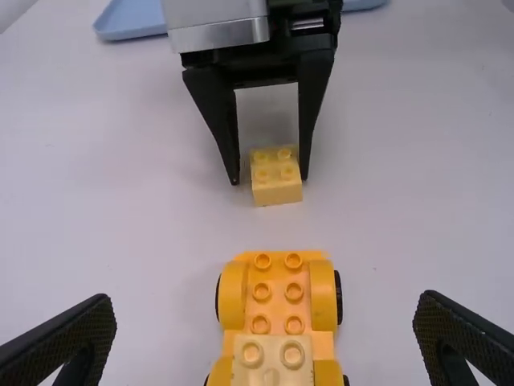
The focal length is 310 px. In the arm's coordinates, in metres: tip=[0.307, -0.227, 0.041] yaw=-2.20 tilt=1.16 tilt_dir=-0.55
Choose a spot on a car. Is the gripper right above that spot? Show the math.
Car: at (279, 307)
Going straight down, the gripper lands at: (283, 345)
Gap right in the image ≈ -0.004 m
Gap up in the image ≈ 0.022 m
Image right, in the arm's axes = (cos(yaw), sin(yaw)) = (cos(-2.20), sin(-2.20)) = (-0.589, -0.808)
Image up, in the arm's axes = (-sin(yaw), cos(yaw)) = (0.808, -0.589)
Move = gap right × image right + gap up × image up = -0.004 × (-0.589, -0.808) + 0.022 × (0.808, -0.589) = (0.020, -0.010) m
Goal = tip + move = (0.307, -0.227) + (0.020, -0.010) = (0.327, -0.237) m
Length of the move = √(0.020² + (-0.010)²) = 0.022 m
Lined up (within 0.02 m)? 0.022 ≥ 0.02, so no
